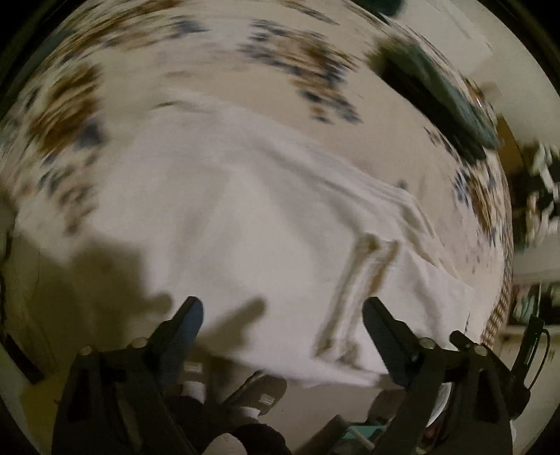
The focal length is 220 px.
Question: Distance of the floral bedspread at 245,81 relative to the gathered waistband at 364,291? Reply in plain English.
Answer: Roughly 28.2 cm.

Question: Along the viewing direction, how far away is the gathered waistband at 364,291? Reply in plain English.
Answer: About 22.7 cm.

Question: What is the depth value of the floral bedspread at 245,81? Reply in plain English.
Answer: About 20.2 cm from the camera.

Question: how far pixel 198,117 from pixel 312,376
Reply in plain English.
Answer: roughly 31.2 cm

Question: So how far away from us is pixel 323,354 in this picture? Reply in plain English.
Answer: Around 20.5 cm.

Question: closer one? pixel 198,117 / pixel 436,326
Reply in plain English.
Answer: Pixel 198,117 is the nearer one.

